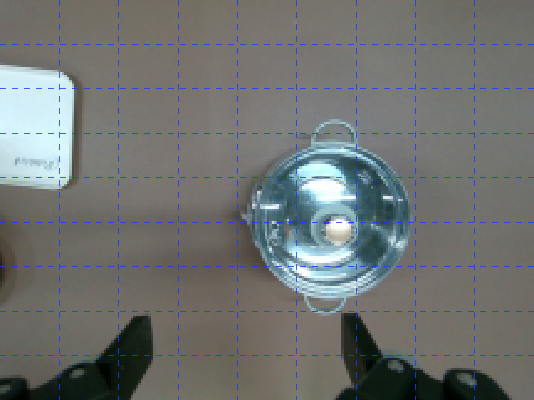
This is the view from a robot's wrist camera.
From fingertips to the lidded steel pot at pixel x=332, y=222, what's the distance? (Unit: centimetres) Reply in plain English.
Roughly 30 cm.
